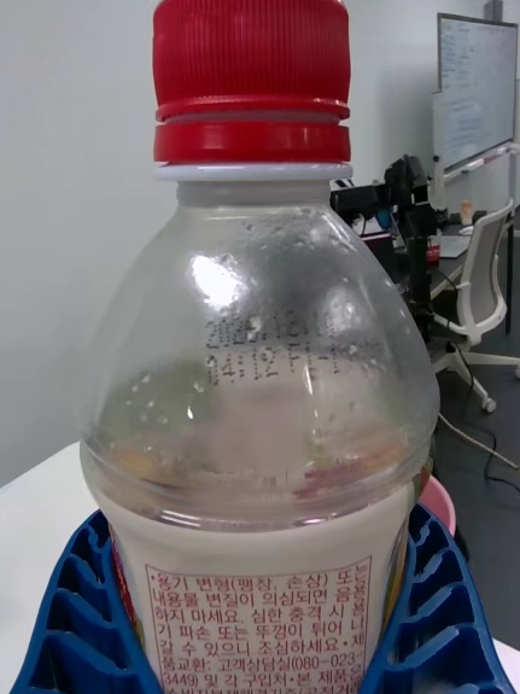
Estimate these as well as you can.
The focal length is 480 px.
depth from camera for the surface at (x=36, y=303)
1.48 metres
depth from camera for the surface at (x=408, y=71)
3.13 metres
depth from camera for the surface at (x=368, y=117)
2.82 metres
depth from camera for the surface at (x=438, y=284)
1.91 metres
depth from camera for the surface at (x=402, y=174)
0.81 metres
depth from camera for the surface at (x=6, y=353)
1.43 metres
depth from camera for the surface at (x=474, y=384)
2.30 metres
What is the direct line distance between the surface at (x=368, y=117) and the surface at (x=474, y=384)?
1.69 metres
